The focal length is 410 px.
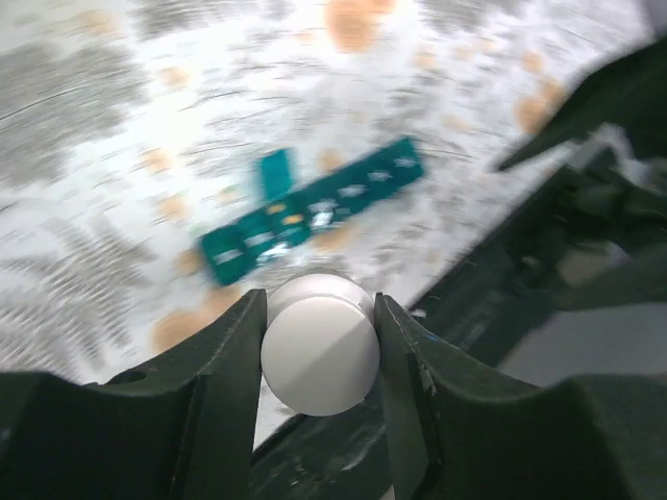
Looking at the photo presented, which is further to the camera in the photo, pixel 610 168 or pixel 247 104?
pixel 610 168

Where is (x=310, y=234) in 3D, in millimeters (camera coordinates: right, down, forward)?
(-12, -15, 324)

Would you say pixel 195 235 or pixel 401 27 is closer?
pixel 195 235

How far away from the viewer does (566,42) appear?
1.463 ft

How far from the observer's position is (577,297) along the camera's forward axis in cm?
22.2

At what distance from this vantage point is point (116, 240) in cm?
28.6

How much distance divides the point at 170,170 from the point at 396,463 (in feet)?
0.850

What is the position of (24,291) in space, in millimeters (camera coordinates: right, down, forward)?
(-199, 25, 267)

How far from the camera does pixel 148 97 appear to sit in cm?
28.8

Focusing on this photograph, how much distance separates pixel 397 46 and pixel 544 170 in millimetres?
215

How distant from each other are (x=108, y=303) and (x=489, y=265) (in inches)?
13.84

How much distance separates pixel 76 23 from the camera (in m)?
0.268

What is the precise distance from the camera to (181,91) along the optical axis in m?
0.296

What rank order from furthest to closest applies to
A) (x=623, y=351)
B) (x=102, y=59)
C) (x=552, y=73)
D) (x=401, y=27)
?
(x=623, y=351) > (x=552, y=73) > (x=401, y=27) > (x=102, y=59)

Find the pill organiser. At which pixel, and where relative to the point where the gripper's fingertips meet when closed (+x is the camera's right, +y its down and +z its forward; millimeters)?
(314, 214), offset (-7, -49, 170)

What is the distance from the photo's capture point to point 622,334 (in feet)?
1.709

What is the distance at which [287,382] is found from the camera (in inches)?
5.18

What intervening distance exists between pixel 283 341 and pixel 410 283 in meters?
0.270
